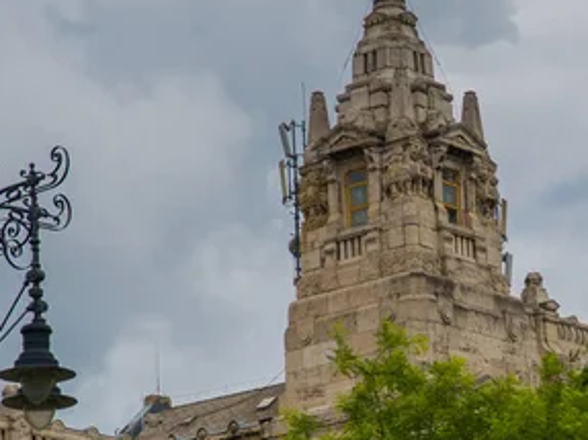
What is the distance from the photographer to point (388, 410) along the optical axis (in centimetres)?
5003

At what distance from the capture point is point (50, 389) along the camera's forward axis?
3456 cm

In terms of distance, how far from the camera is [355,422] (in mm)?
50350

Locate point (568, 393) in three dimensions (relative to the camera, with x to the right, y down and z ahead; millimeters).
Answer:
(4420, 2804, 49935)

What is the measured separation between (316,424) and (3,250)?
1467cm

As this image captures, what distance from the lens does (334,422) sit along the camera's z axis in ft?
260

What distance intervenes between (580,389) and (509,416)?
10.3ft

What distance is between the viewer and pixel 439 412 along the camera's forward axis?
50134 mm

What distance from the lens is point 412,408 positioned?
49.9 meters

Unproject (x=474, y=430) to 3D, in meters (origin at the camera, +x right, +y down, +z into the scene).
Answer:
(2.91, 3.41, 50.12)

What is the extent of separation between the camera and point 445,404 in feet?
165

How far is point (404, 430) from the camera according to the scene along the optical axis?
4974 centimetres

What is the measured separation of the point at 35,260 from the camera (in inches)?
1418

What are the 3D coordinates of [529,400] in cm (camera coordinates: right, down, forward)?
(368, 281, 4842)
